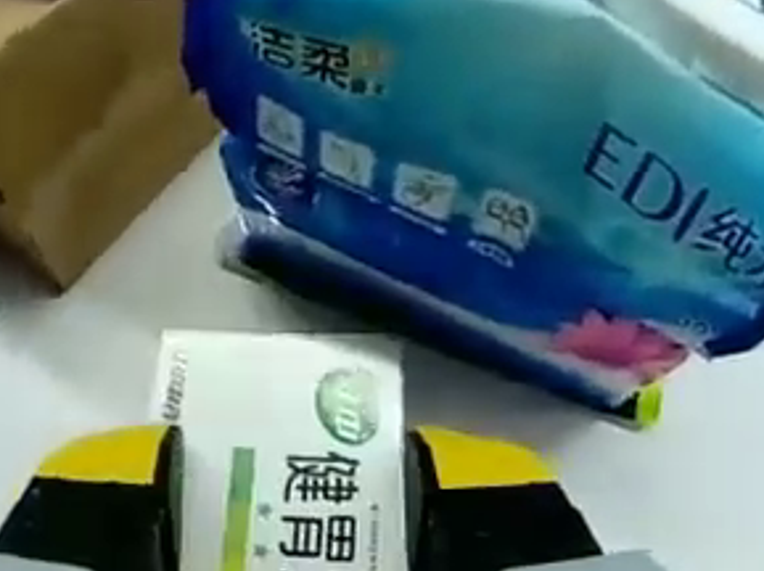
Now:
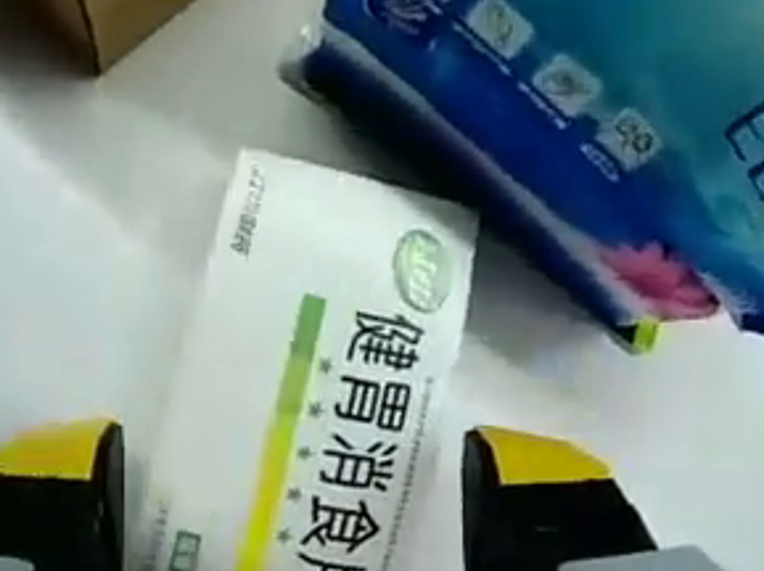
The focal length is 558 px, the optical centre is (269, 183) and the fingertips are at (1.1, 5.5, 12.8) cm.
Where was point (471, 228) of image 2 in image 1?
[395, 355]
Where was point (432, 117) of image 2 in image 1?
[351, 265]
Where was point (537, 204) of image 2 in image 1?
[473, 317]
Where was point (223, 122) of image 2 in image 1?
[173, 315]
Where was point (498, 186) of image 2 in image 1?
[435, 312]
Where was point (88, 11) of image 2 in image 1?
[32, 235]
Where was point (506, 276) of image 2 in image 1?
[481, 395]
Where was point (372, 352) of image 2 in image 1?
[309, 490]
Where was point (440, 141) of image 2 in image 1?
[370, 286]
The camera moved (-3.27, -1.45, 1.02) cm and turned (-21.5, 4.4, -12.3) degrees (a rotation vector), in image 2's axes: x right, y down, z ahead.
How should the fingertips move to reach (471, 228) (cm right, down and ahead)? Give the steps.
Match in image 1: (395, 355)
Lens distortion: small
Without the rotation = (395, 355) rotated by (21.5, -4.4, 12.3) degrees = (330, 158)
Disparity in x = 330 - 471 = -141 px
Pixels from centre = 330 - 269 = 61 px
Depth = (focal length * move right - pixels from centre * move ahead) / disparity = (558 * (-3.27) - 61 * 1.02) / (-141) = (-1824.66 - 62.22) / (-141) = -1886.88 / (-141) = 13.4 cm
Right of the camera ~ 5.1 cm
Down from the camera ~ 1.1 cm
From the fingertips = (right, down, depth) - fingertips = (5.1, 1.1, 13.4) - (1.1, 5.5, 12.8) = (4.0, -4.4, 0.6) cm
Would closing now pinch that exact spot? no
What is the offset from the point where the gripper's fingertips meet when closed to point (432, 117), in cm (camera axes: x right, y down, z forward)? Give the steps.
Match in image 1: (351, 265)
Lens distortion: small
Without the rotation = (351, 265) rotated by (21.5, -4.4, 12.3) degrees = (311, 66)
Disparity in x = 311 - 432 = -121 px
Pixels from centre = 311 - 269 = 42 px
Depth = (focal length * move right - pixels from centre * move ahead) / disparity = (558 * (-3.27) - 42 * 1.02) / (-121) = (-1824.66 - 42.84) / (-121) = -1867.5 / (-121) = 15.4 cm
Right of the camera ~ 4.7 cm
Down from the camera ~ -1.9 cm
From the fingertips = (right, down, depth) - fingertips = (4.7, -1.9, 15.4) - (1.1, 5.5, 12.8) = (3.6, -7.4, 2.6) cm
Would closing now pinch that exact spot? no
